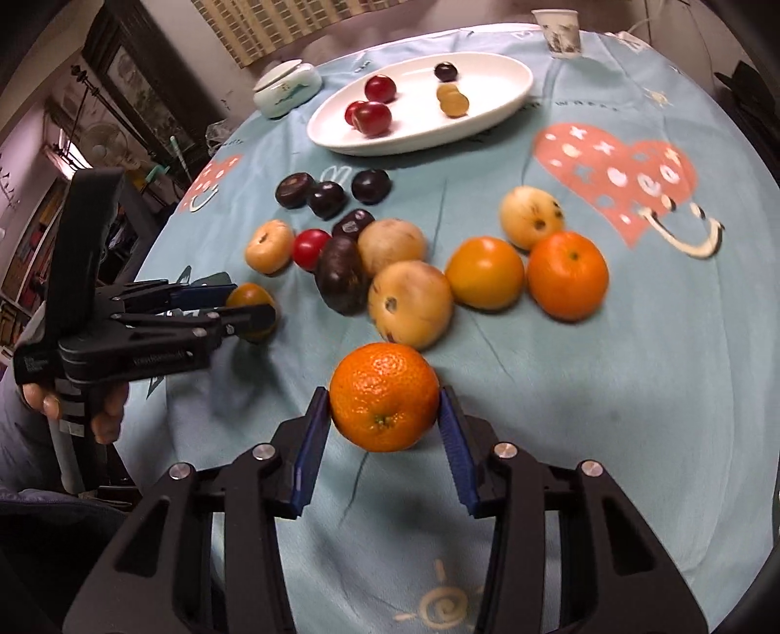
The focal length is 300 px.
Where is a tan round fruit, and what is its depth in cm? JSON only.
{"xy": [410, 298], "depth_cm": 14.1}
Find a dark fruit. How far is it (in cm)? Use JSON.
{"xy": [372, 186], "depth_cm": 21.7}
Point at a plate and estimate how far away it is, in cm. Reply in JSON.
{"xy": [497, 84], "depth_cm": 24.2}
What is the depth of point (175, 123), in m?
1.06
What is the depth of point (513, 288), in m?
0.14
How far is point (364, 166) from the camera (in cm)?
25.2
